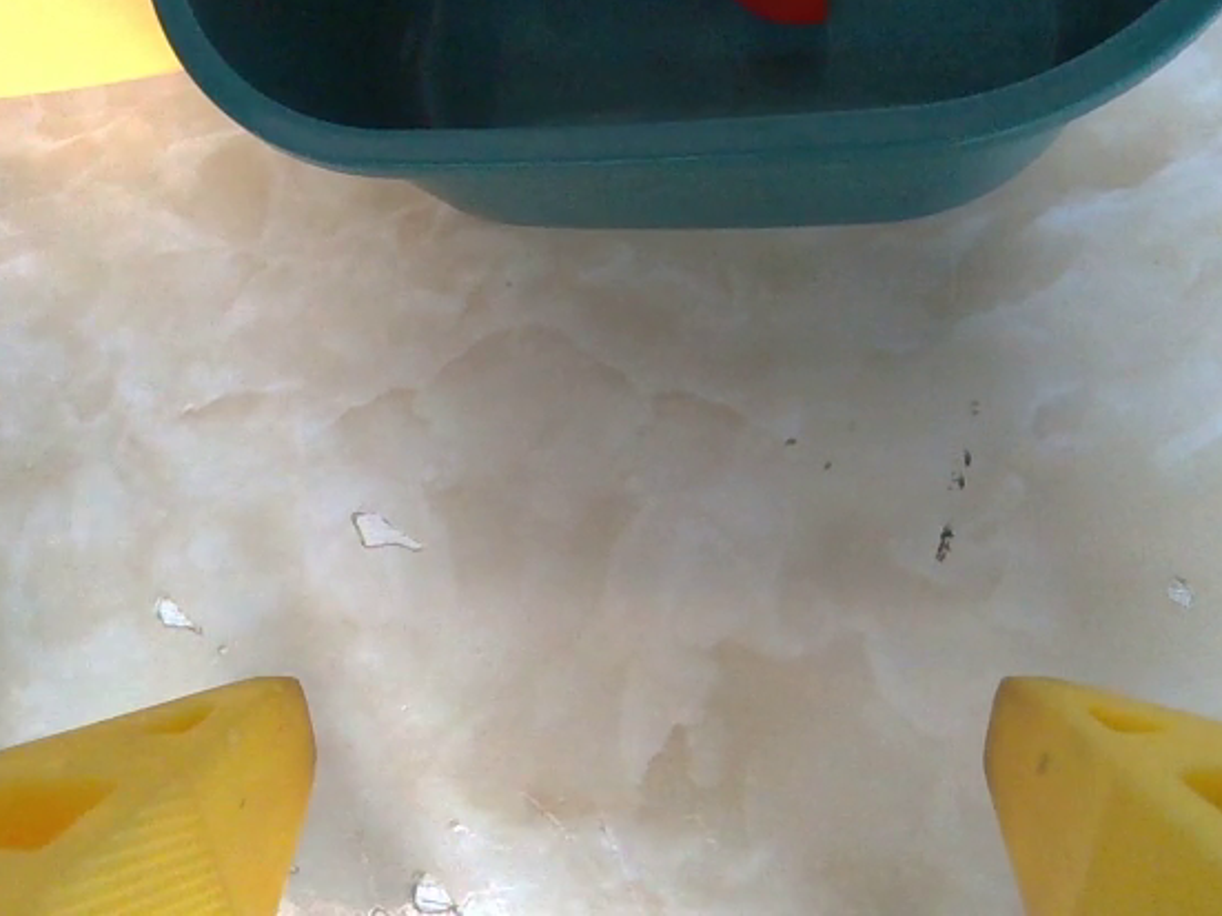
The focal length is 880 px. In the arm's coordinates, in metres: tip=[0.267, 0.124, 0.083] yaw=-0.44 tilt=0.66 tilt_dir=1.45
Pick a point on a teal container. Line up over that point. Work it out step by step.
Teal container: at (579, 78)
Where the gripper would land: (742, 645)
Error right in the picture ~ -0.030 m
Error up in the picture ~ 0.116 m
Picture right, in the arm's axes = (cos(yaw), sin(yaw)) = (cos(-0.44), sin(-0.44)) = (0.905, -0.426)
Picture up, in the arm's axes = (-sin(yaw), cos(yaw)) = (0.426, 0.905)
Move = error right * picture right + error up * picture up = -0.030 * (0.905, -0.426) + 0.116 * (0.426, 0.905) = (0.022, 0.118) m
Target = tip + move = (0.267, 0.124) + (0.022, 0.118) = (0.289, 0.242) m
Length of the move = sqrt(0.022**2 + 0.118**2) = 0.120 m
Lined up already (within 0.02 m)? 0.120 >= 0.02, so no
